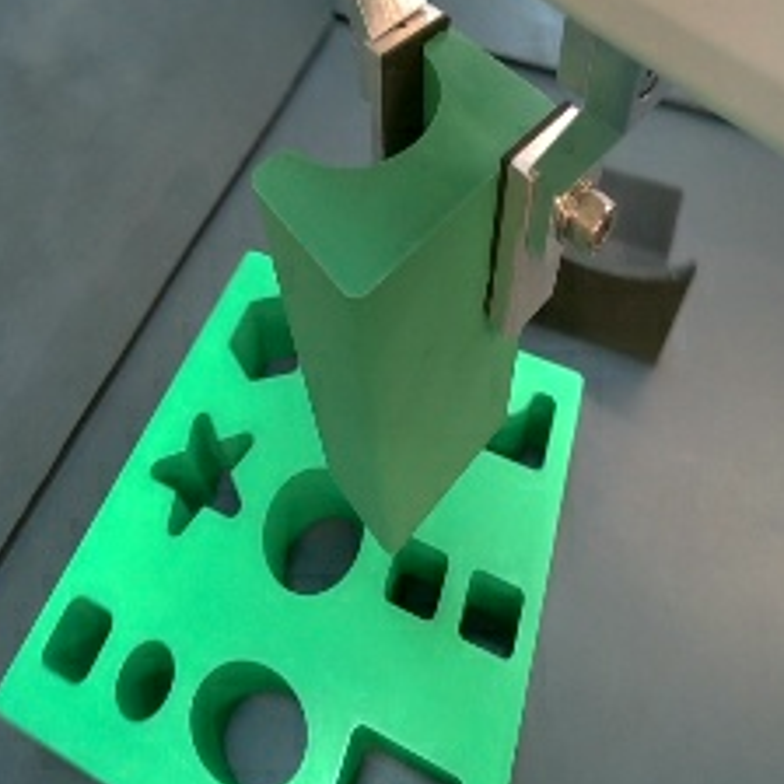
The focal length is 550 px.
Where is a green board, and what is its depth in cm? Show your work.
Position in the image: (180, 603)
Opposite edges: (108, 493), (534, 652)
Size in the image = sqrt((534 - 108)^2 + (652 - 493)^2) = 455 px
Physical size ≈ 23.0 cm
Distance = focal length * physical size / size in the image = 550 * 23.0 / 455 = 27.8 cm
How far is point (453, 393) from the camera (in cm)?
15.1
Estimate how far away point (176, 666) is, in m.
0.255
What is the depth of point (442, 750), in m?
0.238
